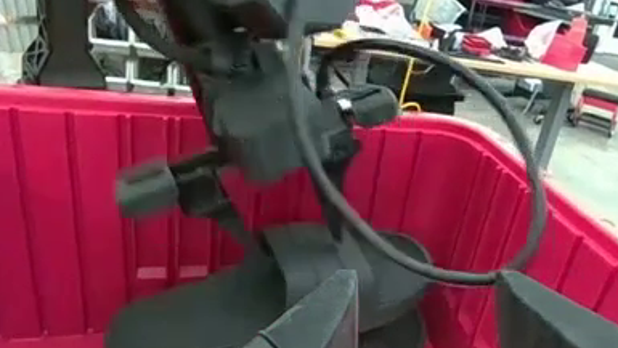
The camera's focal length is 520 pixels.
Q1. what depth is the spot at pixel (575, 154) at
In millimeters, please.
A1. 3595 mm

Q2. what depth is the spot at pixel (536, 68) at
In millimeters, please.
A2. 2396 mm

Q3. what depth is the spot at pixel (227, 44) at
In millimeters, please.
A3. 299 mm

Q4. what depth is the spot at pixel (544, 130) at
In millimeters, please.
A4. 2785 mm

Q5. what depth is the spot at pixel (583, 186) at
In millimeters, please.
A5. 3084 mm

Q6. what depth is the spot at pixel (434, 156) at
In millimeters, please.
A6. 427 mm

